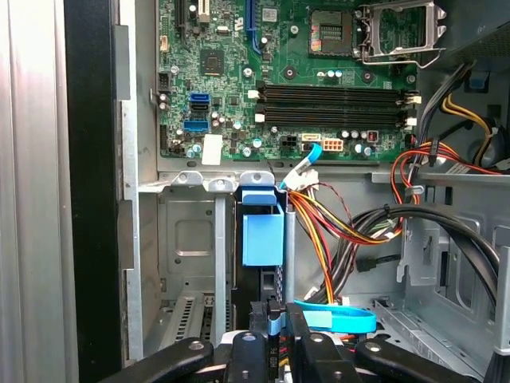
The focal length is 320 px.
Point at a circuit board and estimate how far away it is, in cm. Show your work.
Pixel: (224, 49)
Opposite edges: (159, 80), (415, 80)
Apparent span = 415 - 159 = 256 px
True span ≈ 23.9 cm
Depth = focal length × true span / apparent span = 320 × 23.9 / 256 = 29.9 cm
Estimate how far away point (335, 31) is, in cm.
29.0
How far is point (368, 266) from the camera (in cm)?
32.4
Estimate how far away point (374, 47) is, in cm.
28.8
